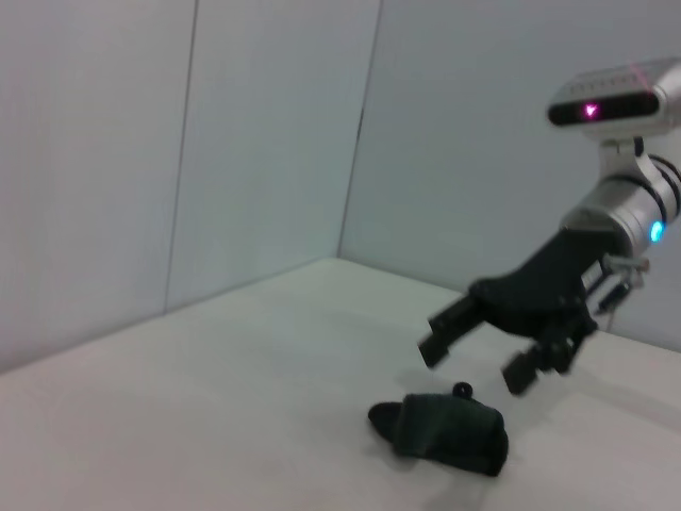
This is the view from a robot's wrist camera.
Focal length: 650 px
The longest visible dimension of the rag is 10.3 centimetres.
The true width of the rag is 4.9 centimetres.
